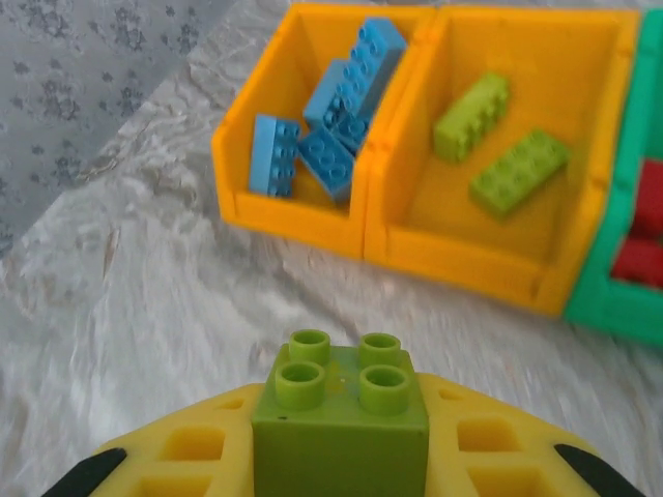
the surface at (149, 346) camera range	32.2 cm
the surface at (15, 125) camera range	42.6 cm
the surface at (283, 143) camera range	30.7 cm
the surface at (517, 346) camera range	25.1 cm
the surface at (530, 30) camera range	25.8 cm
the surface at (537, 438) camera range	6.4 cm
